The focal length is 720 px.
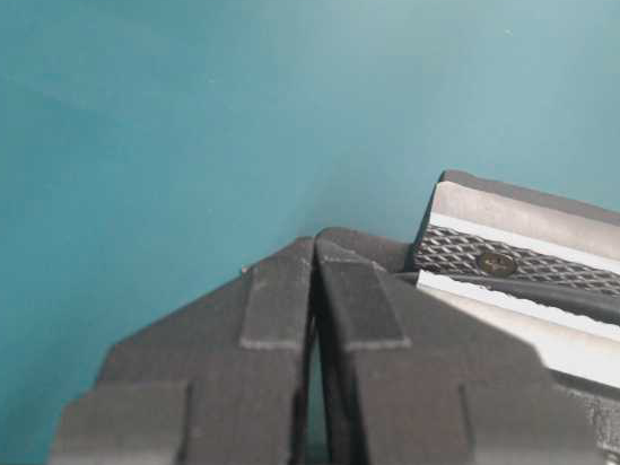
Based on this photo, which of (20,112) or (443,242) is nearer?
(443,242)

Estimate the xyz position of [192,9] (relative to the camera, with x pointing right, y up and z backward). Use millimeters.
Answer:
(-51, 96, -306)

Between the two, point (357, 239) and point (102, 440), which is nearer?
point (102, 440)

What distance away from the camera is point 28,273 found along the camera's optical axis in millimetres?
223

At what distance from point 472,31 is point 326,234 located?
138 mm

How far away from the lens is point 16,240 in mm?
230

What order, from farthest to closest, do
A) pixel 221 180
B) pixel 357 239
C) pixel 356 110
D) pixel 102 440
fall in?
pixel 356 110, pixel 221 180, pixel 357 239, pixel 102 440

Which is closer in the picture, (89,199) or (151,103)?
(89,199)

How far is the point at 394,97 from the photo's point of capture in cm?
28.7

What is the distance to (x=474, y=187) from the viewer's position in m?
0.199

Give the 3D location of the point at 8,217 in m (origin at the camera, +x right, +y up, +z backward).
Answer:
(-0.100, 0.005, -0.235)

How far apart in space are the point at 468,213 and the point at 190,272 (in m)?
0.091

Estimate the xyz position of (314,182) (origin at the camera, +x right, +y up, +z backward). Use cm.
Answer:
(0.2, 1.8, -25.8)

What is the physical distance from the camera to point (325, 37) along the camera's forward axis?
0.999 ft

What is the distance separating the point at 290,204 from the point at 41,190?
0.086 metres

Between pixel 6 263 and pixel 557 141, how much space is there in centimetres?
20.7

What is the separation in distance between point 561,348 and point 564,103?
0.215 metres

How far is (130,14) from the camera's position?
29.9 cm

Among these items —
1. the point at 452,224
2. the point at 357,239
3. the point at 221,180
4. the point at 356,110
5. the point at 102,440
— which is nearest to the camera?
the point at 102,440

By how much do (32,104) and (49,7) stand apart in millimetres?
57

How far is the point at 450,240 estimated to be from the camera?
0.189 m

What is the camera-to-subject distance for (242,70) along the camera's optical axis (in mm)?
287

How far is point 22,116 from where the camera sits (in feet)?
0.854
